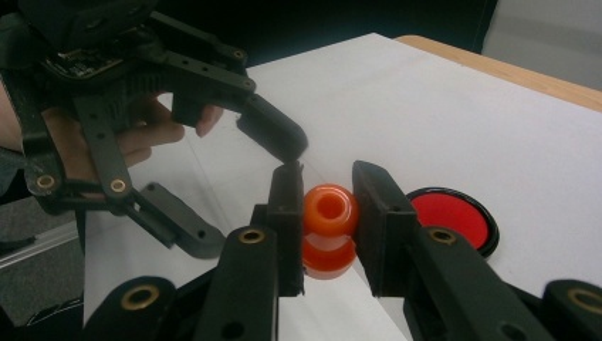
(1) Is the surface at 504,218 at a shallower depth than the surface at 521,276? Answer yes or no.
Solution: No.
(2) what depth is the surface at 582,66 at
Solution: About 125.4 cm.
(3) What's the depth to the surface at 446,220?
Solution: About 22.0 cm.
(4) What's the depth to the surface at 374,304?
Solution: About 19.1 cm.
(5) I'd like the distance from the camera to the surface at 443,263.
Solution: About 5.9 cm.
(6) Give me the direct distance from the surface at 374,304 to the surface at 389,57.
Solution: About 40.2 cm.
